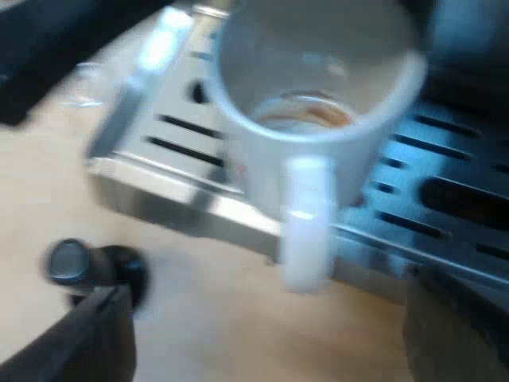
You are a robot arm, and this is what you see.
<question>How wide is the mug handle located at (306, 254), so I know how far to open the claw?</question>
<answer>Edge to edge, the mug handle located at (306, 254) spans 1.7 centimeters.</answer>
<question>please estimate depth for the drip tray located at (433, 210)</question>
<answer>The drip tray located at (433, 210) sits 25.5 centimeters from the camera.</answer>
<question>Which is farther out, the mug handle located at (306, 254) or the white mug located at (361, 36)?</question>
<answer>Of the mug handle located at (306, 254) and the white mug located at (361, 36), the more distant from the viewpoint is the white mug.</answer>
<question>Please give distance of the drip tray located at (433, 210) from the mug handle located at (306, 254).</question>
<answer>From the drip tray located at (433, 210) to the mug handle located at (306, 254) it is 11.2 centimeters.</answer>
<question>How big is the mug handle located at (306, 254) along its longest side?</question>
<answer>Physically, the mug handle located at (306, 254) is about 5.1 centimeters in length.</answer>
